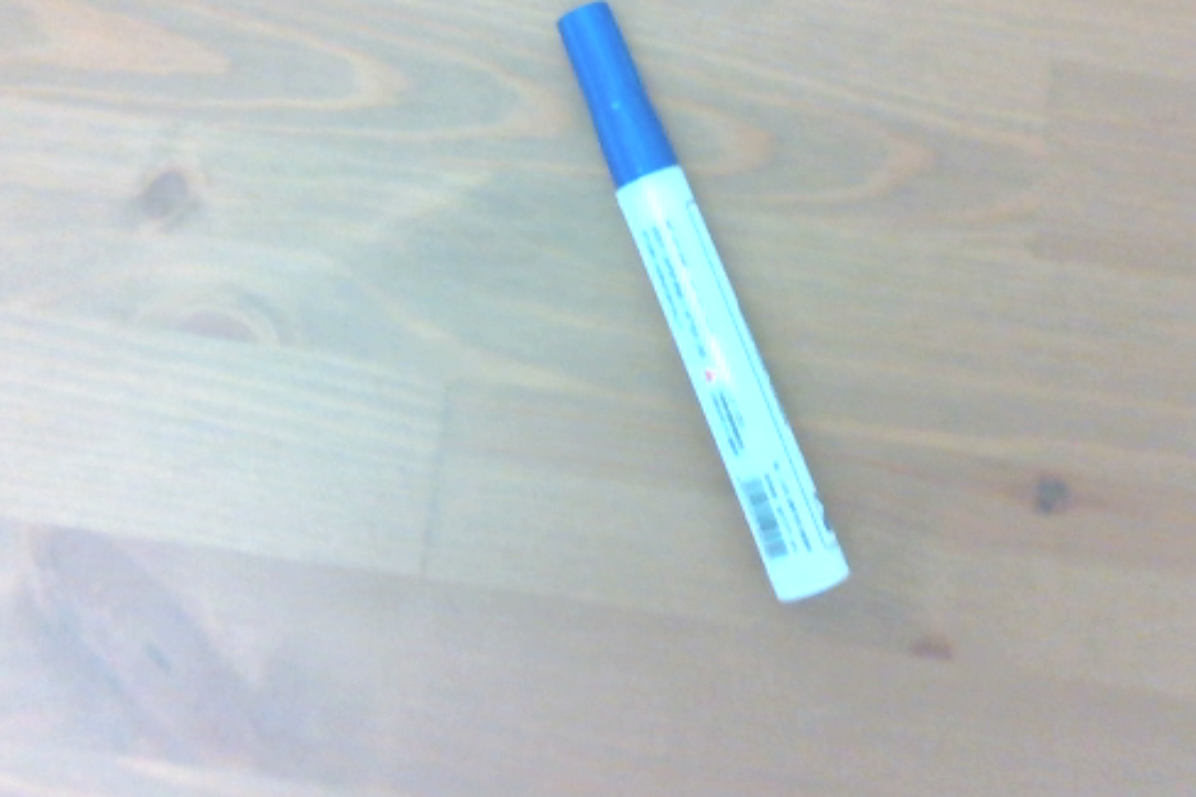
> What is the real-world size of the slim white blue-capped marker at its longest?
A. 7.0 cm B. 3.6 cm C. 13.7 cm
C
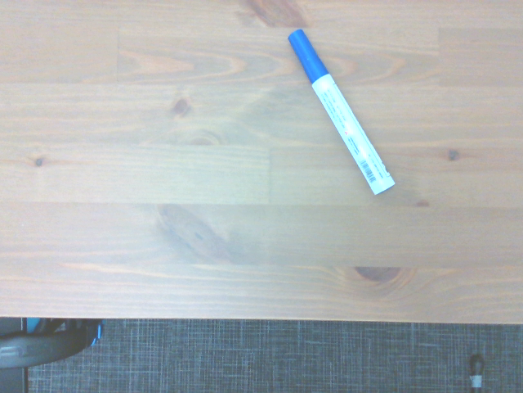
> What is the real-world size of the marker at its longest?
A. 13.3 cm B. 19.2 cm
A
